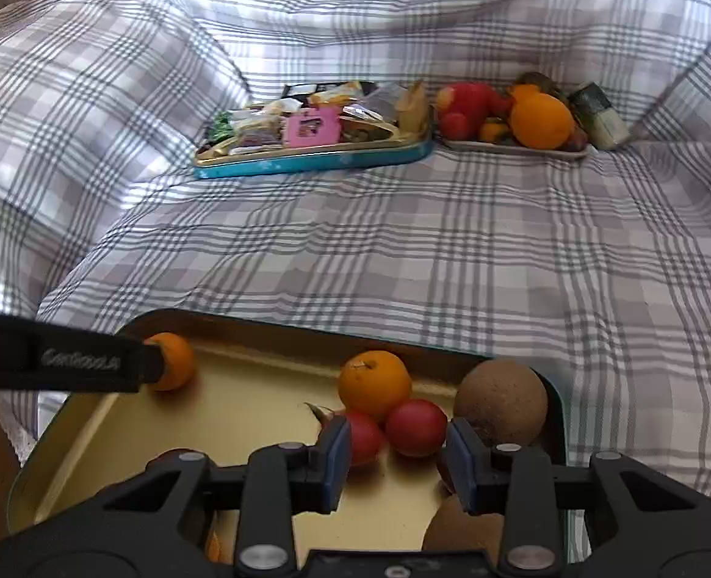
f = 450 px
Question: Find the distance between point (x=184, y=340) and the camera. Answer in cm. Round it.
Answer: 33 cm

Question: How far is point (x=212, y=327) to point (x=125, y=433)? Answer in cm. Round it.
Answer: 10 cm

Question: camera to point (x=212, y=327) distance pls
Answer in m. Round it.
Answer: 0.32 m

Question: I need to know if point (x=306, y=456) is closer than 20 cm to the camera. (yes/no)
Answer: Yes

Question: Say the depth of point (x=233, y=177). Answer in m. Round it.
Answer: 0.54 m

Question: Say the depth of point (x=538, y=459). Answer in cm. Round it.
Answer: 8 cm

